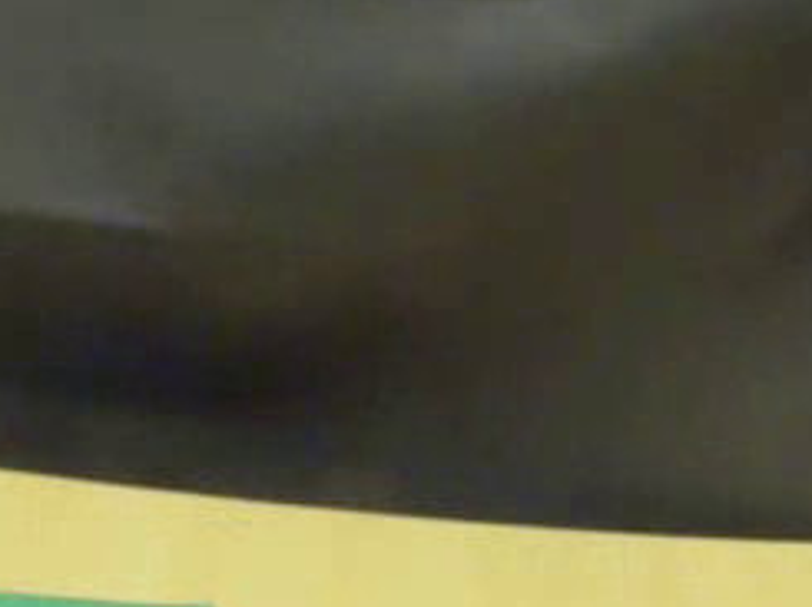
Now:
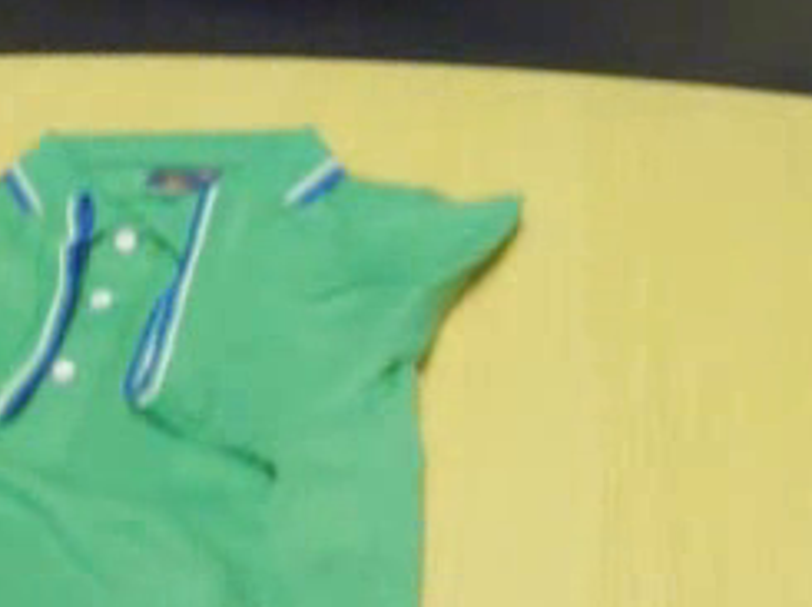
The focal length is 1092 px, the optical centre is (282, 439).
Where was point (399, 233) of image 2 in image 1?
out of view
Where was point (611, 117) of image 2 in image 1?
[498, 570]
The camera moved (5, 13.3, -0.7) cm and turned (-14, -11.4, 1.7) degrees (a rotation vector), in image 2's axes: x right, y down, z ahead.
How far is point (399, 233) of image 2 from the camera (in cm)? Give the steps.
In image 1: out of view, so can't triangulate
Depth by eye ≈ 44.8 cm
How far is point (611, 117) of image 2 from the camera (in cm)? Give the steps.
In image 1: (498, 570)
Lens distortion: too large to triangulate
Depth by eye ≈ 54.4 cm
